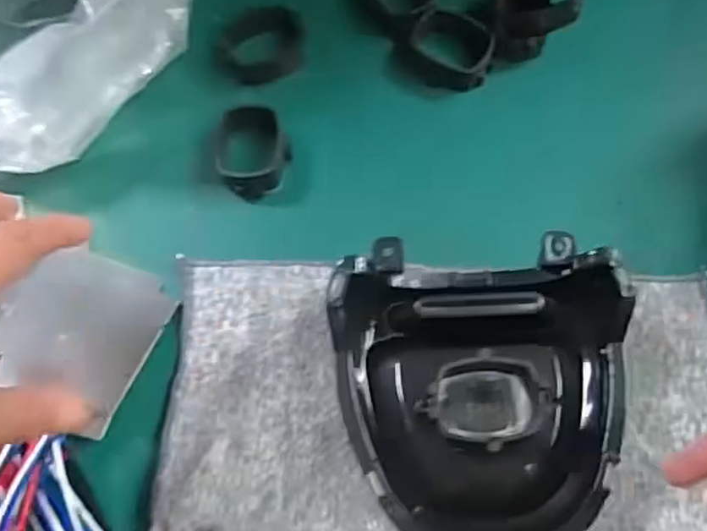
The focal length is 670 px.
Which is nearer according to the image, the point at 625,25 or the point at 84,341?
the point at 84,341

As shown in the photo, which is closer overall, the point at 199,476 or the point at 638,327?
the point at 199,476

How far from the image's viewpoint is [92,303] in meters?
0.35

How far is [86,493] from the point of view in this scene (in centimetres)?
32.2

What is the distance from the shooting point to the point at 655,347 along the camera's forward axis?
0.33 meters

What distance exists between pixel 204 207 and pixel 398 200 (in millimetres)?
125

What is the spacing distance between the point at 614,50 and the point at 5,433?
41.4cm

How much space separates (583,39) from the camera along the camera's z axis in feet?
1.51

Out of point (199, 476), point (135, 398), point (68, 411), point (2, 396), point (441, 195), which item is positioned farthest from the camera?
point (441, 195)

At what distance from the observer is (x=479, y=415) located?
1.003 ft

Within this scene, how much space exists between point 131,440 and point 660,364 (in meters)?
0.26

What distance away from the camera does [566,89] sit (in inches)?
17.97

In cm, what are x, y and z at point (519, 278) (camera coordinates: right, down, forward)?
(7.8, 0.6, 31.3)

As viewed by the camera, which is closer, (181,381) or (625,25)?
(181,381)

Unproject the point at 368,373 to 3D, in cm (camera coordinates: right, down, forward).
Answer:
(0.7, 5.1, 31.2)

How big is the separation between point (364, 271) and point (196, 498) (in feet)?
0.41

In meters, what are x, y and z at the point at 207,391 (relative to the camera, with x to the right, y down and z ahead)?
(-0.072, 0.063, 0.331)

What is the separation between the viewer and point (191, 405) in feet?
1.07

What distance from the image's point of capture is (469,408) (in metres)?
0.31

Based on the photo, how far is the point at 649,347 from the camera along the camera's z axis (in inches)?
12.95

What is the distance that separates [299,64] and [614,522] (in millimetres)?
301

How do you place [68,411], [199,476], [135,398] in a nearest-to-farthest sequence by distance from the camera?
[68,411] < [199,476] < [135,398]

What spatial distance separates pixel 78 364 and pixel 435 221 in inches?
9.27
